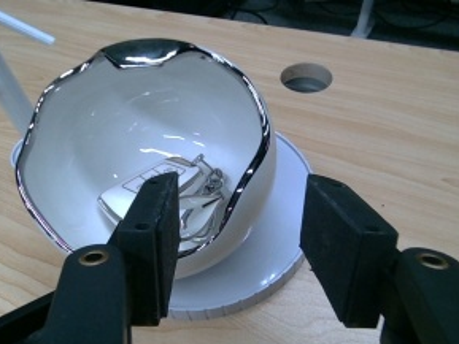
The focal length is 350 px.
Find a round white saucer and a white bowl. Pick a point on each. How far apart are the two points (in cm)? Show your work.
Round white saucer: at (213, 294), depth ≈ 19.9 cm
White bowl: at (156, 102), depth ≈ 22.1 cm
Gap across the image ≈ 12.2 cm
Depth gap = 22.1 − 19.9 = 2.2 cm
Total distance = √(gap across the image² + depth gap²) = √(12.2² + 2.2²) = 12.4 cm
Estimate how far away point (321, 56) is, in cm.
35.6
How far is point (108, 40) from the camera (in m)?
0.43
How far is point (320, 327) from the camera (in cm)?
19.5
